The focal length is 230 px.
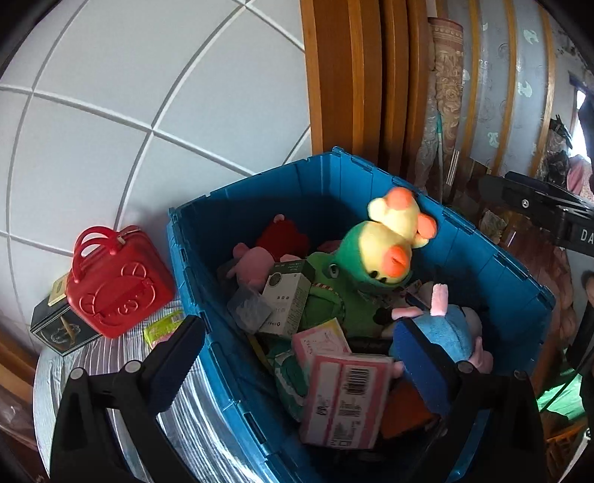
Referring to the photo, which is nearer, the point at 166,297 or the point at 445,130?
the point at 166,297

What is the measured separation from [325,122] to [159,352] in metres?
0.63

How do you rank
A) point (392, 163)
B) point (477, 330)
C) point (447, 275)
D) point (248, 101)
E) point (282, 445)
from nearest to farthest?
point (282, 445) → point (477, 330) → point (447, 275) → point (248, 101) → point (392, 163)

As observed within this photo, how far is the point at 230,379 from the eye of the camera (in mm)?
172

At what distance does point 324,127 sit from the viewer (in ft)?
1.90

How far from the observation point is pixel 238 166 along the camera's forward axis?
24.99 inches

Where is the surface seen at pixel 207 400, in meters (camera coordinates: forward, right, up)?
(0.390, -0.196, -0.343)

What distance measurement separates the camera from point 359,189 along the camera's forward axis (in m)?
0.48

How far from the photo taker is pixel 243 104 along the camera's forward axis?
1.745ft

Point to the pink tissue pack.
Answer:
(344, 397)

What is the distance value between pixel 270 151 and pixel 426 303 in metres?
0.58

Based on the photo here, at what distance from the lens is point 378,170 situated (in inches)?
16.60

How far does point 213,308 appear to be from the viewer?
0.26 metres

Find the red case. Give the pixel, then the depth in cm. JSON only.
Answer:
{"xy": [113, 280], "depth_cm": 41.8}

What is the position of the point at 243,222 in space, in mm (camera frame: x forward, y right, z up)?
(486, -115, 41)

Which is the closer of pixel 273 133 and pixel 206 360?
pixel 206 360

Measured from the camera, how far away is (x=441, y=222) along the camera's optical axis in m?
0.33

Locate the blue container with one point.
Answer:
(496, 261)

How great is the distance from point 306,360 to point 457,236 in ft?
0.98

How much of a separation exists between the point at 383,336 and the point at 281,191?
35.5 cm
